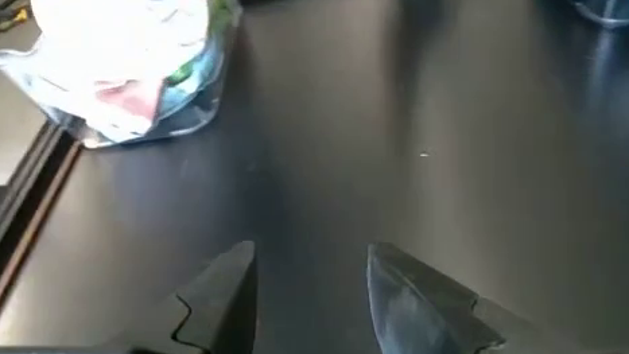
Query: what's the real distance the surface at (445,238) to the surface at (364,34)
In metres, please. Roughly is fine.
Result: 0.24
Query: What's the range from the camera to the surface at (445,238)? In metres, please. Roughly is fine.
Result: 0.27
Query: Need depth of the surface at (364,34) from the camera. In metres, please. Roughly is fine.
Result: 0.43
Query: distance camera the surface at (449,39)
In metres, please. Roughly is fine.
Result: 0.40
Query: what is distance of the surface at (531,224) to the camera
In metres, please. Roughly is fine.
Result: 0.27
